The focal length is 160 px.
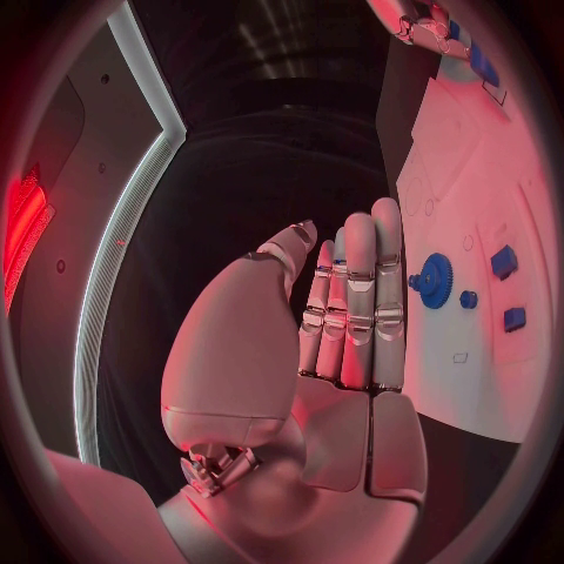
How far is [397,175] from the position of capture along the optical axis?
0.295m

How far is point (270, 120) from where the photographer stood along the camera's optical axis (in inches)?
34.80

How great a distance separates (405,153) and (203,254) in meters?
0.791

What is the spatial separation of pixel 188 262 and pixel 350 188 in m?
0.813

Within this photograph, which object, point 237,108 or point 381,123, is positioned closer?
point 381,123

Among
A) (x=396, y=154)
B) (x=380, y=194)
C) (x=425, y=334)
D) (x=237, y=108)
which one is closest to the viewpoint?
(x=425, y=334)

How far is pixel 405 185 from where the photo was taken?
0.259 metres

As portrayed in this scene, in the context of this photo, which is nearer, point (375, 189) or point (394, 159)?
point (394, 159)

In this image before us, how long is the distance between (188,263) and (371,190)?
35.74 inches

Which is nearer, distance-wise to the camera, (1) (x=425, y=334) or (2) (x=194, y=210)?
(1) (x=425, y=334)

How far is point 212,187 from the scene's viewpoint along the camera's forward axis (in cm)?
79.9

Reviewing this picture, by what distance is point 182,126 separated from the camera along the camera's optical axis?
3.397ft

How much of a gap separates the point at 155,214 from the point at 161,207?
0.060 metres

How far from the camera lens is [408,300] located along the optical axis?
0.803 feet

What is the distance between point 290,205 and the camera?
2.186 feet

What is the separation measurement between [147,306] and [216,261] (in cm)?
48.9

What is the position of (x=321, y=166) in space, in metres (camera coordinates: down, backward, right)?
(-0.469, -0.701, 0.185)

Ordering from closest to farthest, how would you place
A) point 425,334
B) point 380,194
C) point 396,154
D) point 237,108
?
point 425,334
point 396,154
point 380,194
point 237,108

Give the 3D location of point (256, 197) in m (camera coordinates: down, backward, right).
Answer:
(-0.327, -0.711, -0.129)

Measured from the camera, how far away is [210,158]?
889 millimetres

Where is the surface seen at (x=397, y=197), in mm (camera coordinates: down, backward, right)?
(-163, -301, 269)

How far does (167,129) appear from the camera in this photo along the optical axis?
0.969 m

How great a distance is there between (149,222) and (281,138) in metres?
0.999
